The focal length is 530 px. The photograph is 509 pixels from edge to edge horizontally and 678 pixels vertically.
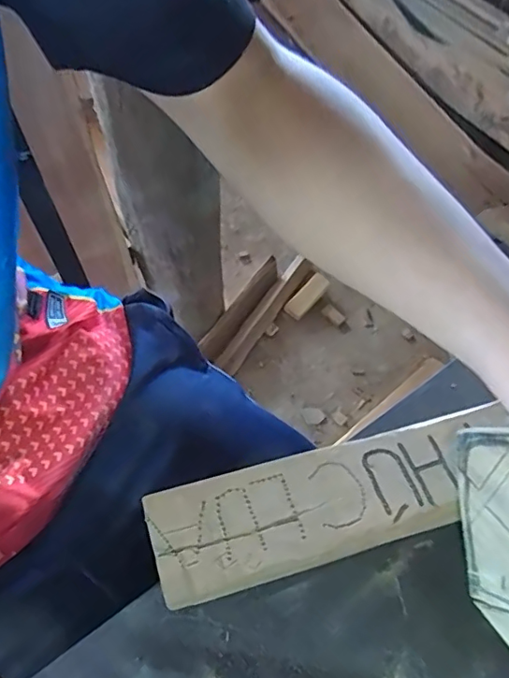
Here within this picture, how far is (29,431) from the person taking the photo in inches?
15.63

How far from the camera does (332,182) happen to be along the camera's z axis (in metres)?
0.30

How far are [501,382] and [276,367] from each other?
1.05 metres

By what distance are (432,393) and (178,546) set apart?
0.24 m

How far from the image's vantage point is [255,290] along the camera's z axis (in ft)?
4.54

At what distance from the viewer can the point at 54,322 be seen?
0.44 m

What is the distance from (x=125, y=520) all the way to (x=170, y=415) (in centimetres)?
9.2

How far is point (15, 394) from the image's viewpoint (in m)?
0.39

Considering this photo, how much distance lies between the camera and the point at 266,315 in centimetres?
133.0

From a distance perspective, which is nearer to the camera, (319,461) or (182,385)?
(319,461)

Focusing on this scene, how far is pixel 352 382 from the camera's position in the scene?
1258mm

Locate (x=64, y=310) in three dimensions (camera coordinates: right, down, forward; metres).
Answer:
(-0.163, -0.024, 0.453)

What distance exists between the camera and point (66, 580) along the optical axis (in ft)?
1.23

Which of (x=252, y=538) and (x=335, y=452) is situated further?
(x=335, y=452)

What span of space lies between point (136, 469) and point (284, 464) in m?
0.13

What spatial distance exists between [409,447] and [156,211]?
2.364ft

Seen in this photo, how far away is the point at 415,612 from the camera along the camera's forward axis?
356 millimetres

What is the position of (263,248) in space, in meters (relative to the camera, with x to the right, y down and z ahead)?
(0.022, -0.240, 1.460)

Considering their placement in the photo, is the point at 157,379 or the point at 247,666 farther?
the point at 157,379

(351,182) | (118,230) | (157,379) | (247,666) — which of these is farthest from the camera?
(118,230)

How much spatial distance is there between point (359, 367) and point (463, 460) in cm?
94.4

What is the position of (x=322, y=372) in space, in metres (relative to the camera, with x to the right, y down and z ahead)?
(0.159, 0.082, 1.270)

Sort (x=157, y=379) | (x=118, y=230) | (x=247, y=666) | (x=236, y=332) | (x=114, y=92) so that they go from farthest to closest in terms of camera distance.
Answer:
(x=236, y=332) → (x=118, y=230) → (x=114, y=92) → (x=157, y=379) → (x=247, y=666)
